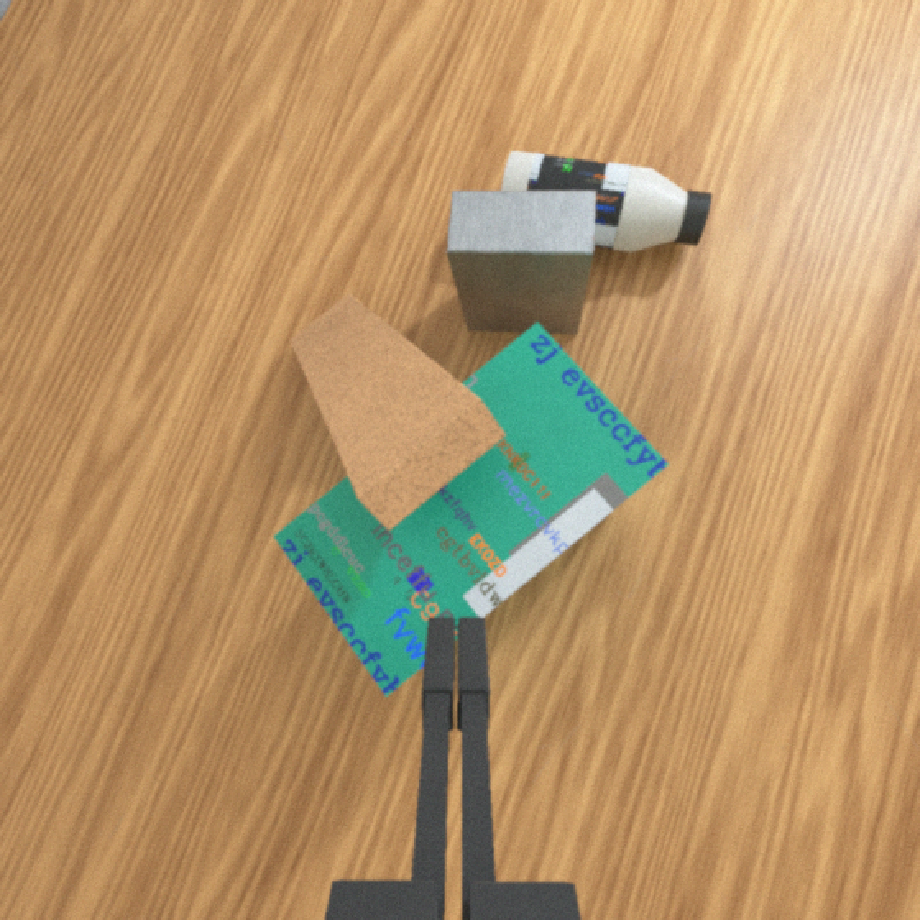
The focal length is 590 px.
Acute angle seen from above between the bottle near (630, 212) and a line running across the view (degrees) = 13
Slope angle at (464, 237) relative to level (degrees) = 0
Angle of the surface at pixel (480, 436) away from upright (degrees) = 46
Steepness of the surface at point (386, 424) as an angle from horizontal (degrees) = 46
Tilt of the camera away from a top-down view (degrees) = 13
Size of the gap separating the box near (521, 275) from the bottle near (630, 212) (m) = 0.019
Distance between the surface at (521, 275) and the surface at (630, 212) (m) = 0.088
